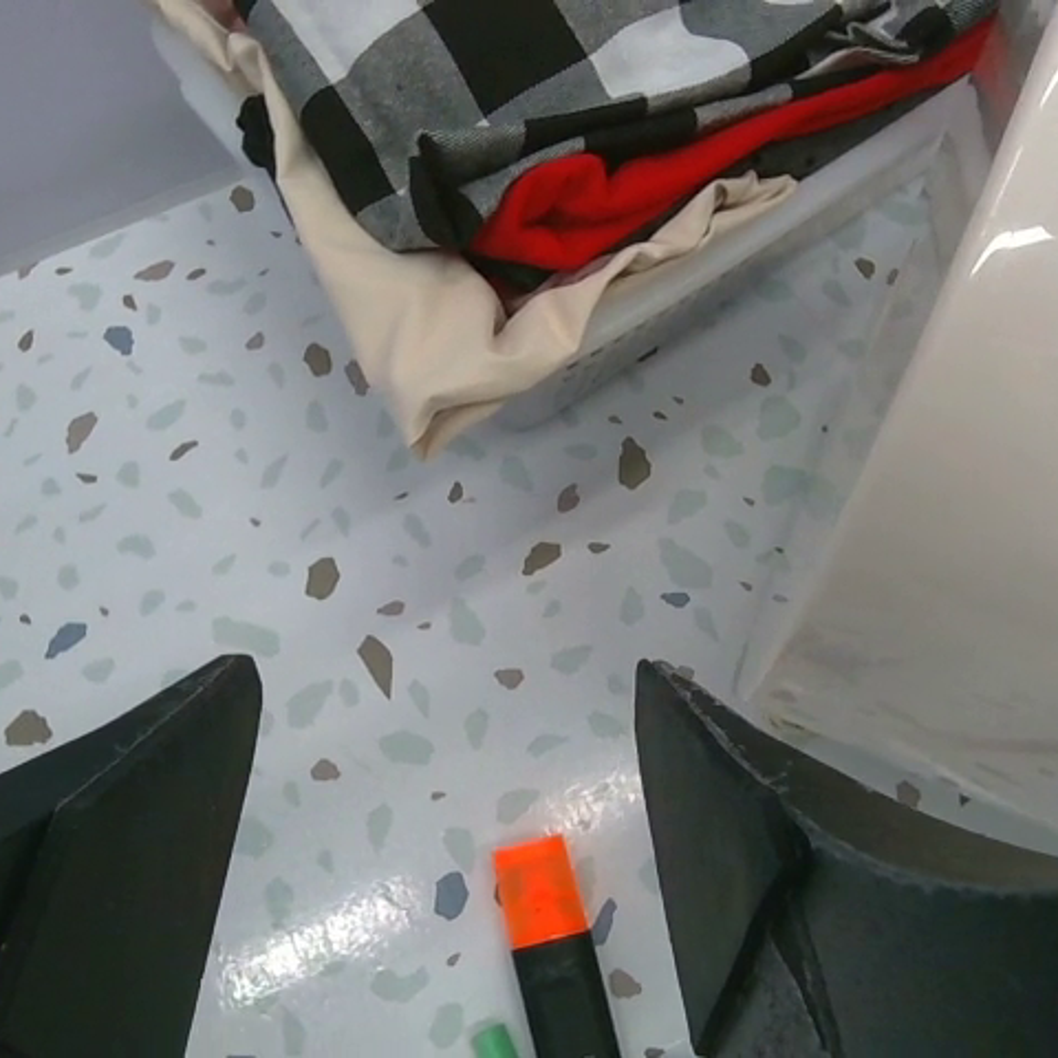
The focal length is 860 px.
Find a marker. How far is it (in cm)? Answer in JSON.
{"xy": [549, 935], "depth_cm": 28.1}
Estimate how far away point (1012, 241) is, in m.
0.112
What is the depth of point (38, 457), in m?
0.396
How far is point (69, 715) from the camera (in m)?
0.342
